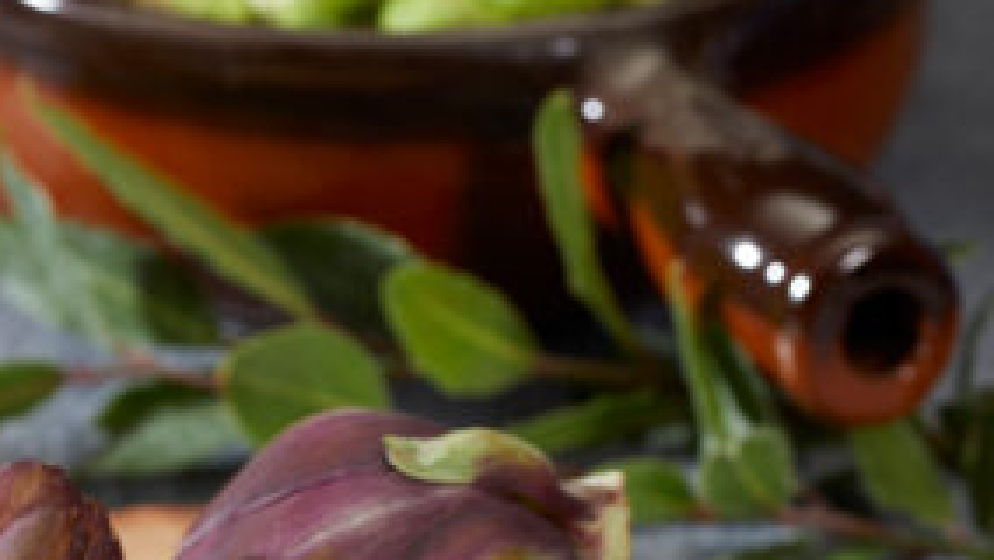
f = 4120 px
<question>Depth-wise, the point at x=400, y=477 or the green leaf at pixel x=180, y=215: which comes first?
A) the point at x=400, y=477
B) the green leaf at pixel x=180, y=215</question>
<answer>A</answer>
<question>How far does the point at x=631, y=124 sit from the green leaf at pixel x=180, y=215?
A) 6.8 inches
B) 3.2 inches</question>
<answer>B</answer>
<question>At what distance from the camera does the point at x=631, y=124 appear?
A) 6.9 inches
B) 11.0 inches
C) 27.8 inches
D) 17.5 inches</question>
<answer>C</answer>
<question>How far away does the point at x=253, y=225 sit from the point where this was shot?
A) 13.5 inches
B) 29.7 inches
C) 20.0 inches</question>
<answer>B</answer>
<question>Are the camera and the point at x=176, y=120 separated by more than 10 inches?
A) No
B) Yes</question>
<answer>B</answer>
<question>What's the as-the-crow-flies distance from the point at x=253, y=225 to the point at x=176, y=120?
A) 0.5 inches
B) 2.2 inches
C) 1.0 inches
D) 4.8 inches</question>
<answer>C</answer>
